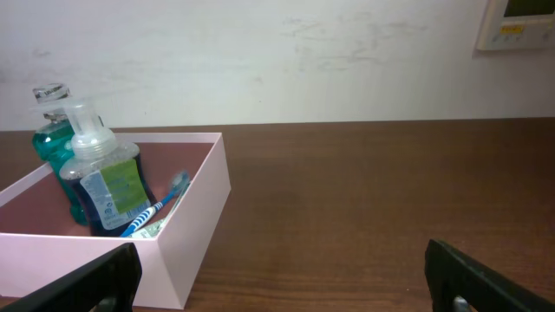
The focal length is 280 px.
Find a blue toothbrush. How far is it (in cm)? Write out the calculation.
Position in the image: (179, 182)
Edge pixels: (133, 233), (188, 174)
Size in the image = √((188 − 133)² + (233 − 174)²) = 81 px
Physical size ≈ 10.8 cm
Depth = focal length × physical size ÷ size in the image = 280 × 10.8 ÷ 81 = 37.3 cm
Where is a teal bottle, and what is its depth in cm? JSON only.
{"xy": [53, 137], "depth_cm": 30.9}
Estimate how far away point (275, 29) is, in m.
0.532
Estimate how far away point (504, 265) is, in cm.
27.9
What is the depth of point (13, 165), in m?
0.526
